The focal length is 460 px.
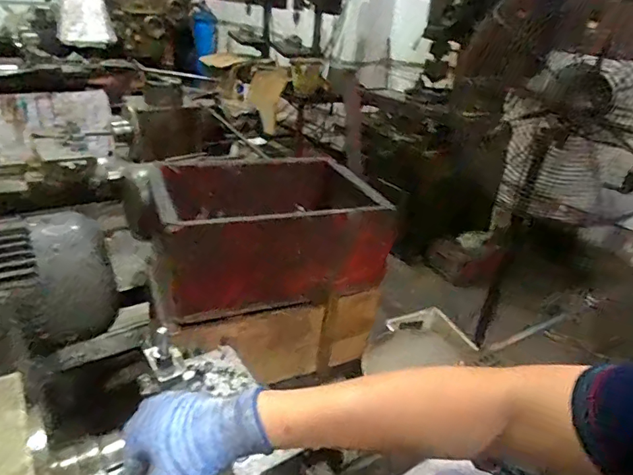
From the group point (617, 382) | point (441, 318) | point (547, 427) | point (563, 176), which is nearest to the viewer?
point (617, 382)

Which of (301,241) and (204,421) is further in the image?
(301,241)

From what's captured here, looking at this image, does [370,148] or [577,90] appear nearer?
[577,90]

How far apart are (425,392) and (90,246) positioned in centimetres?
50.9

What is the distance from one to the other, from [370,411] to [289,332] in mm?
411

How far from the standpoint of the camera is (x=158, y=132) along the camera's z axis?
1295 mm

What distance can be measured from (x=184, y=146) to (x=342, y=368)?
2.713 feet

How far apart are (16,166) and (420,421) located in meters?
1.238

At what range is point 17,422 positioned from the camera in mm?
354

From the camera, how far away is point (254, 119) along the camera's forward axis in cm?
144.9

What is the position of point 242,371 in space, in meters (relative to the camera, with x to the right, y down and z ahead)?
(-0.089, 0.159, 0.554)

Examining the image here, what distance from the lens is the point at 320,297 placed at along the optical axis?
0.769 meters

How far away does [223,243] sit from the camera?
2.292 feet

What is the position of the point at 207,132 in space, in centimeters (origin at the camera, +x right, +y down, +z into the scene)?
(-31.9, -30.8, 135.6)

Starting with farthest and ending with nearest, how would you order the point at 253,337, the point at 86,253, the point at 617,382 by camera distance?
the point at 253,337 > the point at 86,253 > the point at 617,382

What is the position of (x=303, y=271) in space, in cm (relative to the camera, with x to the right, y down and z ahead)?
(-2.1, 5.4, 74.4)

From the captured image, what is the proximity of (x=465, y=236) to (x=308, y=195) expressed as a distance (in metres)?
2.170

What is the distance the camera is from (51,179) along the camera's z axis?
110.4 cm

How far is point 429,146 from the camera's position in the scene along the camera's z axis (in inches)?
95.08

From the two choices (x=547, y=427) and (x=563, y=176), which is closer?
(x=547, y=427)

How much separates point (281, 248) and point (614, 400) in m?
0.492

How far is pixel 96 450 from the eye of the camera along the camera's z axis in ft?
1.281

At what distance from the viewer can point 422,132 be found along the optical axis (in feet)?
7.670
